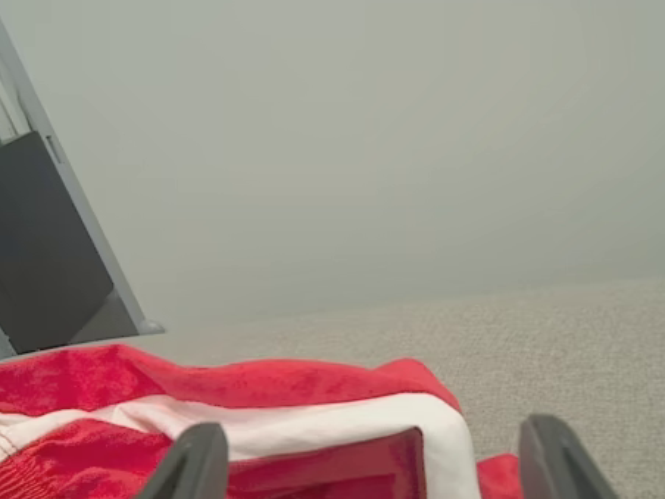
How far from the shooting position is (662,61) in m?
0.635

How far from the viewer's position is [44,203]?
185.0 centimetres

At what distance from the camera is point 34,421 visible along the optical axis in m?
0.247

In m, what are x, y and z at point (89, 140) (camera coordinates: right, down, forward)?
(-0.289, -0.124, 0.907)

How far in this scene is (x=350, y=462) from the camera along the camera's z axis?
221mm

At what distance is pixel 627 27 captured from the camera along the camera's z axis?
636 mm

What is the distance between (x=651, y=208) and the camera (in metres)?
0.683

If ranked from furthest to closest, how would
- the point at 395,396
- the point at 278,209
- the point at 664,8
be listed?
the point at 278,209
the point at 664,8
the point at 395,396

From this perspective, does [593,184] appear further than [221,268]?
No

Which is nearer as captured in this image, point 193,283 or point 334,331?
point 334,331

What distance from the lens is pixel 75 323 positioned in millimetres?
1856

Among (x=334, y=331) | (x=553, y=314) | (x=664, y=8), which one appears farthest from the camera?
(x=664, y=8)

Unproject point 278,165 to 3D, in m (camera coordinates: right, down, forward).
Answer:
(-0.058, -0.087, 0.820)

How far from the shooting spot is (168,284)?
3.147 ft

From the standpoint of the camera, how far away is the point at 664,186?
0.672 m

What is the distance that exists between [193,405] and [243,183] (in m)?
0.608

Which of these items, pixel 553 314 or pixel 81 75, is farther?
pixel 81 75

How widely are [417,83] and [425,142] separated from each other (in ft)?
0.186

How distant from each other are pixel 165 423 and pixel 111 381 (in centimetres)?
3.5

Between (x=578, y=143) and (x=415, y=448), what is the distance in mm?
538

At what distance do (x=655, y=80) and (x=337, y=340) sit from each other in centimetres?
38.7

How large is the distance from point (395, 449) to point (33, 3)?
2.602 feet

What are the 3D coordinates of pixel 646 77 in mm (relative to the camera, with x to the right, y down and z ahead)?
(270, -146, 643)
